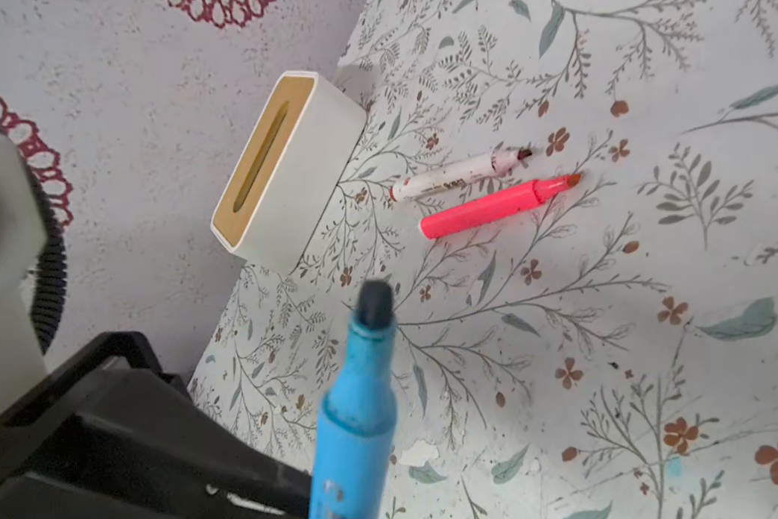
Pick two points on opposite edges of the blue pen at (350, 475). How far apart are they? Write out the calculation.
Physical size ≈ 1.4 cm
Edge pixels: (314, 469), (384, 481)
Apparent size = √((384 - 314)² + (481 - 469)²) = 71 px
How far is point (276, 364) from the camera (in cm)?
46.8
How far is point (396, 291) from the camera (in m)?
0.368
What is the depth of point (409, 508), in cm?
29.0
